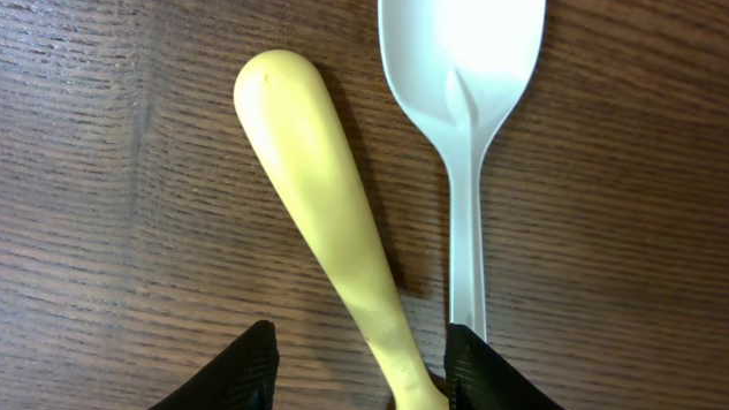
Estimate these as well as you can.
Checking: how far is pixel <202, 390> from my camera right now in mm? Number only.

60

Report the depth value at pixel <606, 332>. Use mm. Number only.

117

Report the point-to-point distance between pixel <554, 267> and pixel <54, 373>. Use mm. Number only.

152

How much distance separates the camera from pixel <713, 215> in mm? Number only.

109

